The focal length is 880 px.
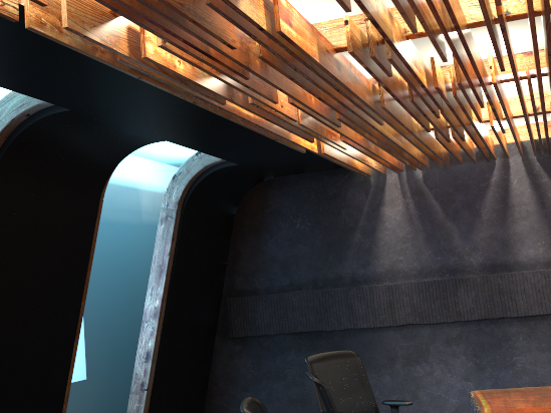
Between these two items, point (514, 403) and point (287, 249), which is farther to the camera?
point (287, 249)

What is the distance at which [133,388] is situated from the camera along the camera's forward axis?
8.96 meters

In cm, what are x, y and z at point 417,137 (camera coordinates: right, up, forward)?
(120, 59, 755)

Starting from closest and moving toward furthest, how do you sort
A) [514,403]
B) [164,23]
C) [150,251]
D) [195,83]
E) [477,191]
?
1. [164,23]
2. [195,83]
3. [514,403]
4. [477,191]
5. [150,251]

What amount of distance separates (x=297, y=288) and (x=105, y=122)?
14.7 feet

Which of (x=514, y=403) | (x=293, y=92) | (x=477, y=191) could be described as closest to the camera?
(x=293, y=92)

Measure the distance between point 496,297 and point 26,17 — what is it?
7028 mm

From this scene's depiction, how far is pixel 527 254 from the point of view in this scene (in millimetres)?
9520

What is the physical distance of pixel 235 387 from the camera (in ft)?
34.0

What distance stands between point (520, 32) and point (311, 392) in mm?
4883

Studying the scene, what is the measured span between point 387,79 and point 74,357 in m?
3.66

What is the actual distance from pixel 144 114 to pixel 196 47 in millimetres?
2046

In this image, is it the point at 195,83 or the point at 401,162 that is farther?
the point at 401,162

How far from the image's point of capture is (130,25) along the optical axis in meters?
4.26

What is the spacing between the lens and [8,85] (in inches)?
196

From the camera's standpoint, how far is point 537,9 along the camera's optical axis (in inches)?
189

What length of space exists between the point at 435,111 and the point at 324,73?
1.66m

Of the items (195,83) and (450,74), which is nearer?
(195,83)

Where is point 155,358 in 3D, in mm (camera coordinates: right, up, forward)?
(-1207, -1501, 8976)

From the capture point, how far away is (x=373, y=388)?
9.91 m

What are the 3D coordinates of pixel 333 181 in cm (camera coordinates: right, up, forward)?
(66, 29, 1018)

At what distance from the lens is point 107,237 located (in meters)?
9.97

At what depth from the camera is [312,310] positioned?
33.3 ft
